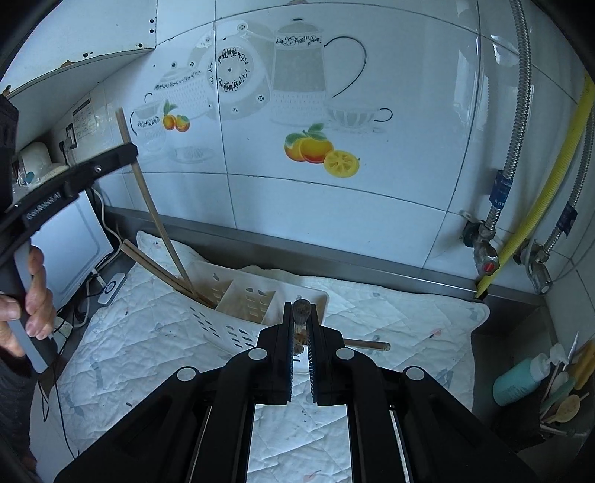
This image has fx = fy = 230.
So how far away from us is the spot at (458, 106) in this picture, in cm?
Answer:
17.0
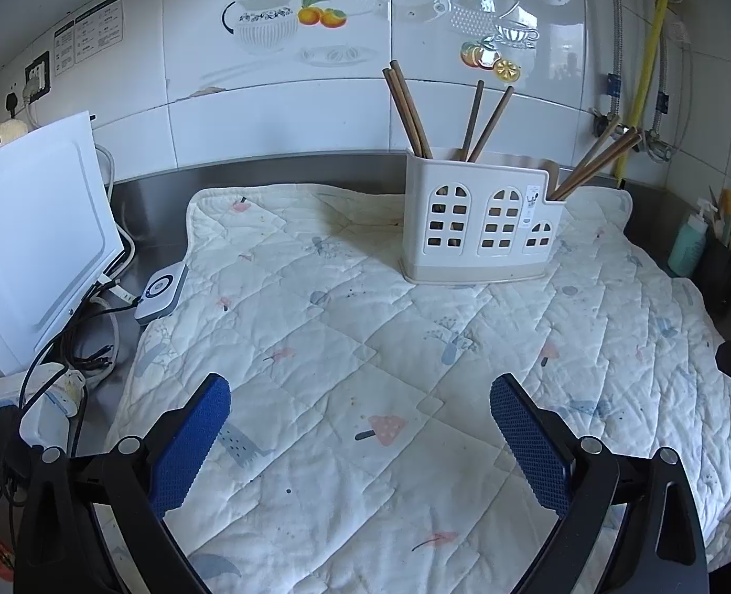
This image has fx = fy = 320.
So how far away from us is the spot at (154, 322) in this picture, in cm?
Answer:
28.4
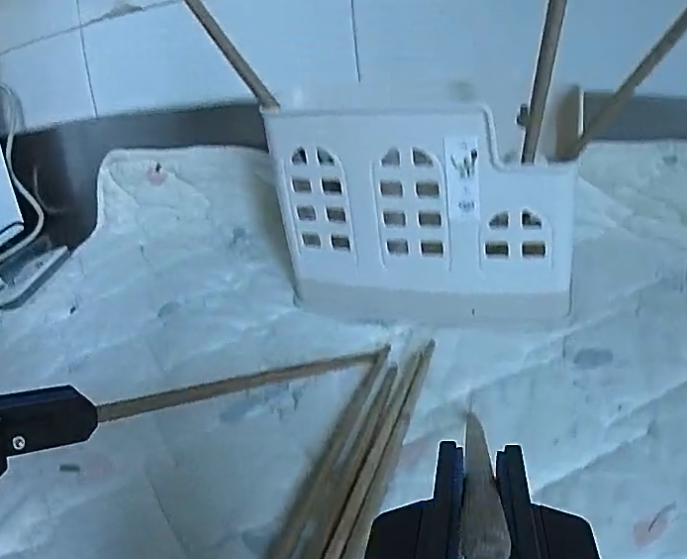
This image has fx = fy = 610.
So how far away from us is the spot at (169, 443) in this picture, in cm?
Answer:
32.7
